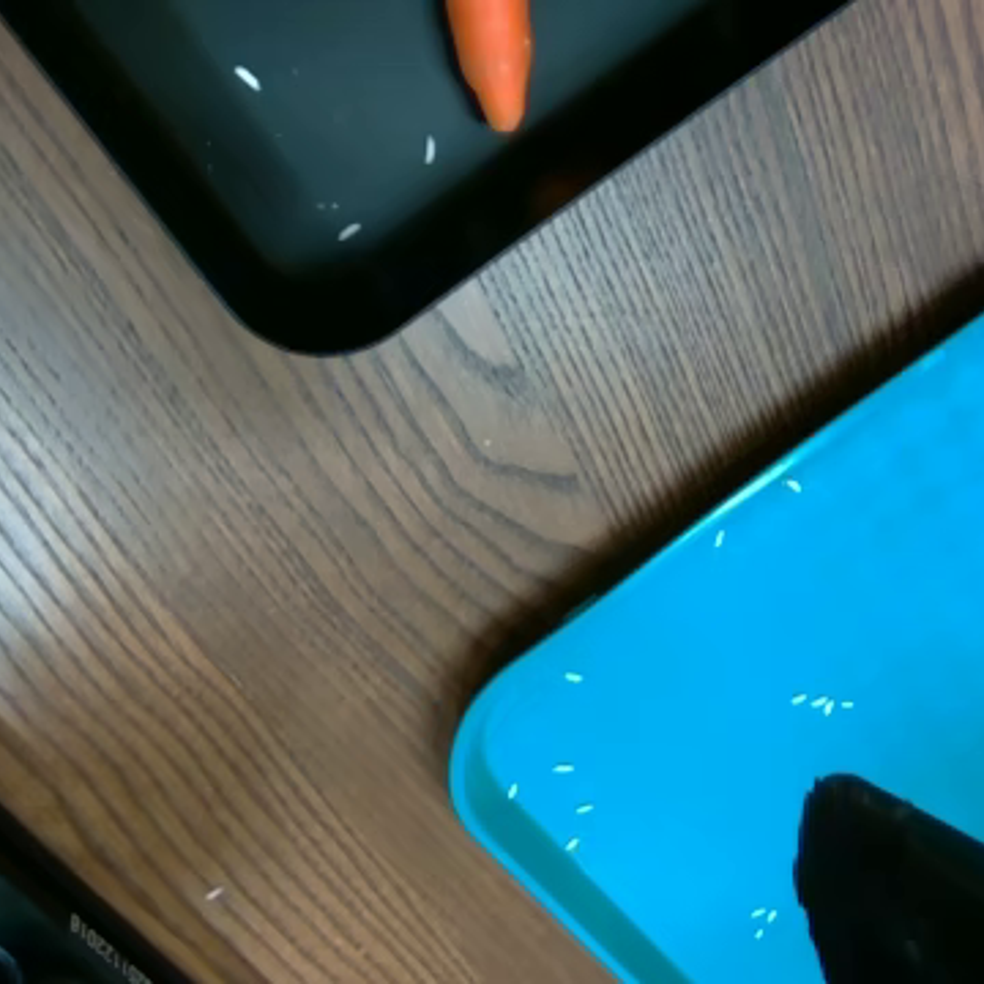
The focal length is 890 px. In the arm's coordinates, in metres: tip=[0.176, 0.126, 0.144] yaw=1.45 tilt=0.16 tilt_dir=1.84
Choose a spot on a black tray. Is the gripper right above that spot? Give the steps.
Black tray: pixel (277, 165)
Spot straight below the gripper: (291, 398)
Error right in the picture ≈ -0.002 m
Error up in the picture ≈ 0.059 m
Picture right, in the arm's axes = (cos(yaw), sin(yaw)) = (cos(1.45), sin(1.45)) = (0.121, 0.993)
Picture up, in the arm's axes = (-sin(yaw), cos(yaw)) = (-0.993, 0.121)
Move = error right × picture right + error up × picture up = -0.002 × (0.121, 0.993) + 0.059 × (-0.993, 0.121) = (-0.059, 0.005) m
Goal = tip + move = (0.176, 0.126) + (-0.059, 0.005) = (0.117, 0.131) m
Distance to move = √((-0.059)² + 0.005²) = 0.059 m
Lined up (within 0.02 m)? 0.059 ≥ 0.02, so no
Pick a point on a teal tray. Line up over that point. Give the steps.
Teal tray: pixel (968, 575)
Spot straight below the gripper: (291, 398)
Error right in the picture ≈ 0.218 m
Error up in the picture ≈ -0.065 m
Picture right, in the arm's axes = (cos(yaw), sin(yaw)) = (cos(1.45), sin(1.45)) = (0.121, 0.993)
Picture up, in the arm's axes = (-sin(yaw), cos(yaw)) = (-0.993, 0.121)
Move = error right × picture right + error up × picture up = 0.218 × (0.121, 0.993) + (-0.065) × (-0.993, 0.121) = (0.091, 0.209) m
Goal = tip + move = (0.176, 0.126) + (0.091, 0.209) = (0.267, 0.335) m
Distance to move = √(0.091² + 0.209²) = 0.228 m
Lined up to begin with (within 0.02 m)? 0.228 ≥ 0.02, so no
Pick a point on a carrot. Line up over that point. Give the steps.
Carrot: pixel (482, 50)
Spot straight below the gripper: (291, 398)
Error right in the picture ≈ 0.042 m
Error up in the picture ≈ 0.084 m
Picture right, in the arm's axes = (cos(yaw), sin(yaw)) = (cos(1.45), sin(1.45)) = (0.121, 0.993)
Picture up, in the arm's axes = (-sin(yaw), cos(yaw)) = (-0.993, 0.121)
Move = error right × picture right + error up × picture up = 0.042 × (0.121, 0.993) + 0.084 × (-0.993, 0.121) = (-0.078, 0.052) m
Goal = tip + move = (0.176, 0.126) + (-0.078, 0.052) = (0.098, 0.178) m
Distance to move = √((-0.078)² + 0.052²) = 0.094 m
Lined up to begin with (within 0.02 m)? 0.094 ≥ 0.02, so no
